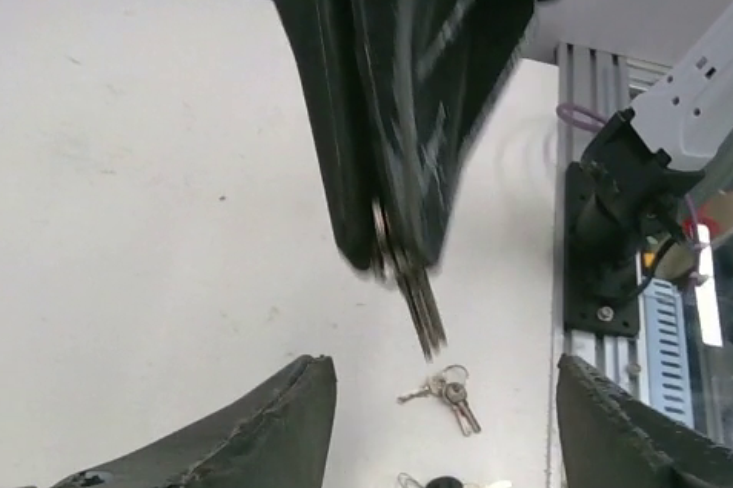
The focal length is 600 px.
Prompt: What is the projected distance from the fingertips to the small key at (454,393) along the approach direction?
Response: It's 16.5 cm.

